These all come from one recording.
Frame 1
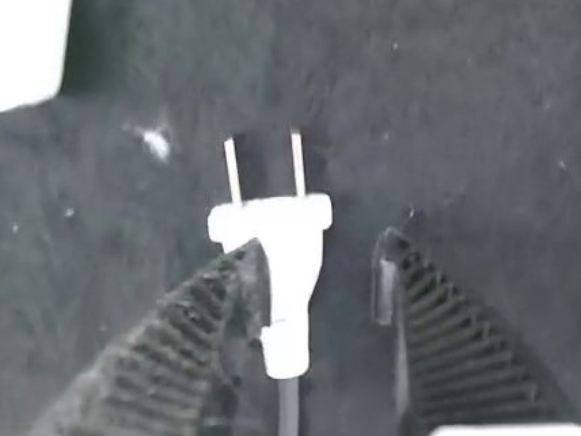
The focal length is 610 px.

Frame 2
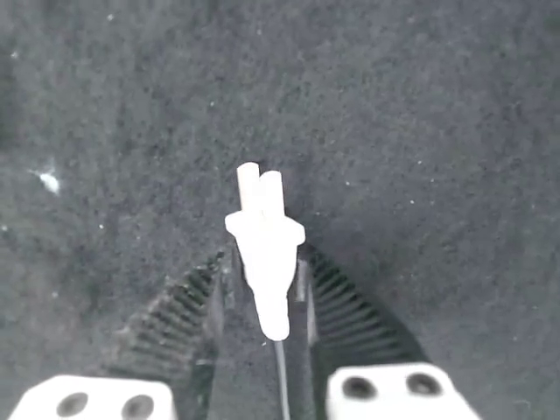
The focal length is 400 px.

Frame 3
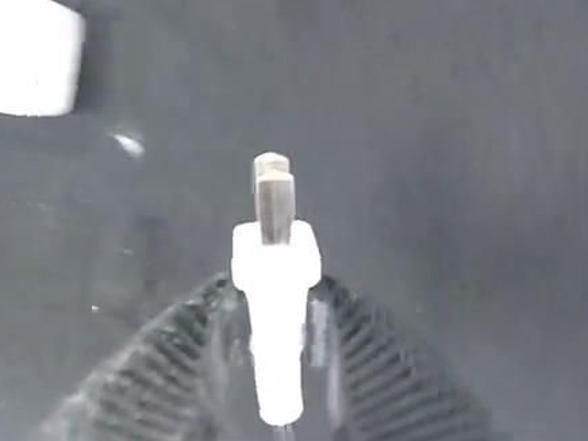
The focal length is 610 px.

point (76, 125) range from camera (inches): 7.0
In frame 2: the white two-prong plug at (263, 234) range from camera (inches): 4.4
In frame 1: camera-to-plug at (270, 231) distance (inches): 4.8
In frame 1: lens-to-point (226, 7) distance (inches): 4.5
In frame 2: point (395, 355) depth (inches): 3.3
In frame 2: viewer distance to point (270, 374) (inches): 5.4
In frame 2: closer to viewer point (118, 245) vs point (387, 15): point (387, 15)
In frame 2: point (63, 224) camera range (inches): 4.6
